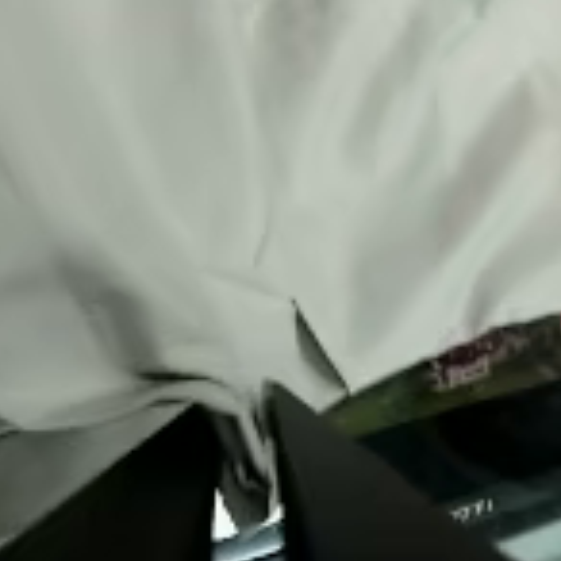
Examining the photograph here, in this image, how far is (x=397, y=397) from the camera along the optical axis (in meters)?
0.32

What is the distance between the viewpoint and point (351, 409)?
1.034 feet

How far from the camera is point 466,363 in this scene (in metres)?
0.33

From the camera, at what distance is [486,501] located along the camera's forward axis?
35.6cm

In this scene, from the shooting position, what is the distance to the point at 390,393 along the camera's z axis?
0.32 m

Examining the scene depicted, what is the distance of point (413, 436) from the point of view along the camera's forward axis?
33.1 centimetres

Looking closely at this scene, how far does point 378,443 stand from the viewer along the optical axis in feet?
1.06
